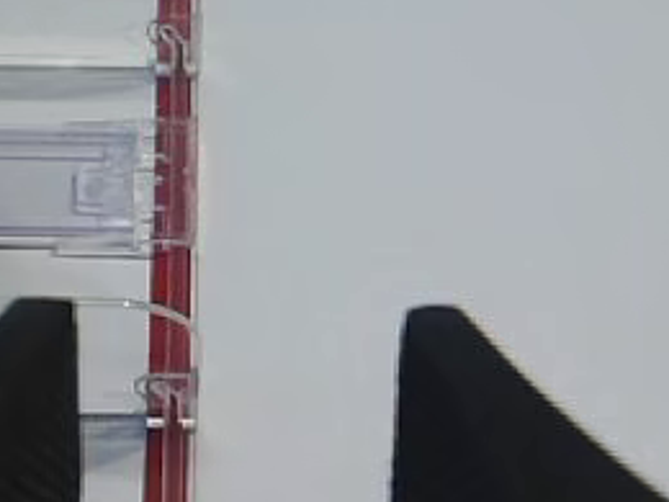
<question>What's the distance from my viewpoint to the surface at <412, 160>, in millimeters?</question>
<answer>350 mm</answer>
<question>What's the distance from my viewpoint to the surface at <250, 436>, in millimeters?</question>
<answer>305 mm</answer>
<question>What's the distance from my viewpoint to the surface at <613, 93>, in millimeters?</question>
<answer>370 mm</answer>
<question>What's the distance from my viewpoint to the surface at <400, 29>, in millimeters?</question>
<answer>374 mm</answer>
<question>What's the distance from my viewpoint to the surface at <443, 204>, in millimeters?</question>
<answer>344 mm</answer>
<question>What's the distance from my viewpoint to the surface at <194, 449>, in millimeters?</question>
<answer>301 mm</answer>
